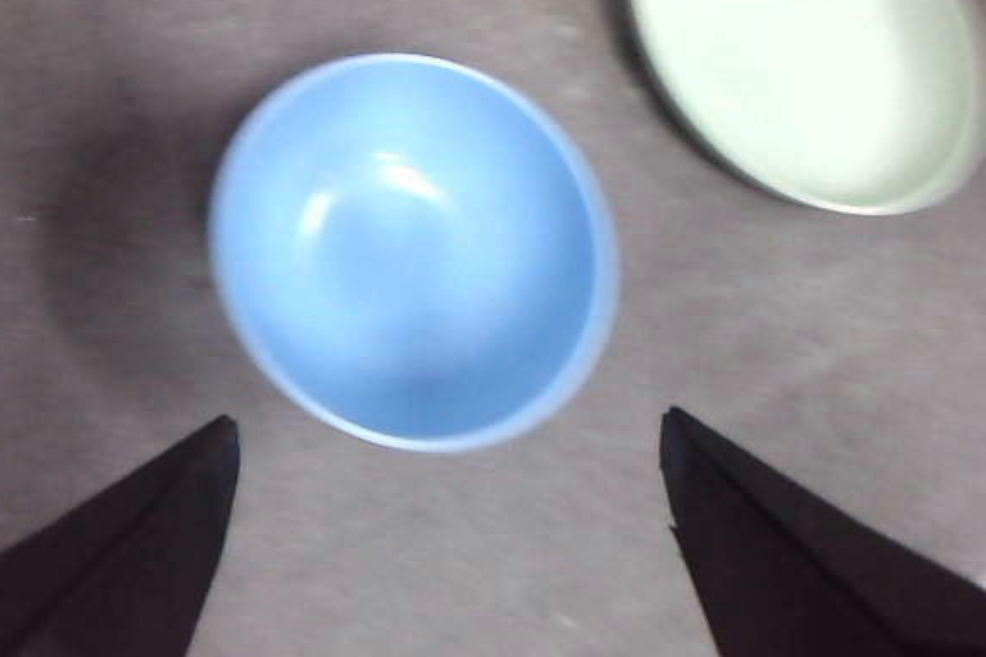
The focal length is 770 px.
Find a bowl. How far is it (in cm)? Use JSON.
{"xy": [411, 248], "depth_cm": 30.4}
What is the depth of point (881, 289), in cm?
37.7
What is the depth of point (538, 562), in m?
0.298
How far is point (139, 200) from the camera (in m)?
0.292
